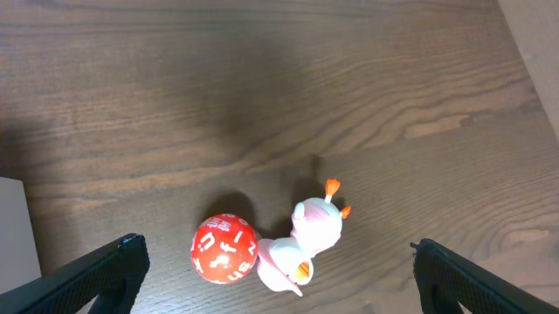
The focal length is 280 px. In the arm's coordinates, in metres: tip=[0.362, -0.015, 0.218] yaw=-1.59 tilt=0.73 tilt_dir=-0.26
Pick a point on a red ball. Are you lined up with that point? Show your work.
Red ball: at (224, 249)
Going straight down, the gripper lands at: (238, 245)
Offset right in the image ≈ -0.012 m
Offset up in the image ≈ -0.004 m
Image right, in the arm's axes = (cos(yaw), sin(yaw)) = (cos(-1.59), sin(-1.59)) = (-0.019, -1.000)
Image up, in the arm's axes = (-sin(yaw), cos(yaw)) = (1.000, -0.019)
Move = offset right × image right + offset up × image up = -0.012 × (-0.019, -1.000) + (-0.004) × (1.000, -0.019) = (-0.004, 0.012) m
New position = tip + move = (0.362, -0.015) + (-0.004, 0.012) = (0.358, -0.003) m
Length of the move = √((-0.004)² + 0.012²) = 0.013 m
Lined up (within 0.02 m)? 0.013 < 0.02, so yes
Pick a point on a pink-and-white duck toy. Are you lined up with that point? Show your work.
Pink-and-white duck toy: at (286, 253)
Going straight down, the gripper lands at: (238, 245)
Offset right in the image ≈ 0.048 m
Offset up in the image ≈ -0.008 m
Image right, in the arm's axes = (cos(yaw), sin(yaw)) = (cos(-1.59), sin(-1.59)) = (-0.019, -1.000)
Image up, in the arm's axes = (-sin(yaw), cos(yaw)) = (1.000, -0.019)
Move = offset right × image right + offset up × image up = 0.048 × (-0.019, -1.000) + (-0.008) × (1.000, -0.019) = (-0.009, -0.048) m
New position = tip + move = (0.362, -0.015) + (-0.009, -0.048) = (0.353, -0.063) m
Length of the move = √((-0.009)² + (-0.048)²) = 0.049 m
Lined up (within 0.02 m)? 0.049 ≥ 0.02, so no
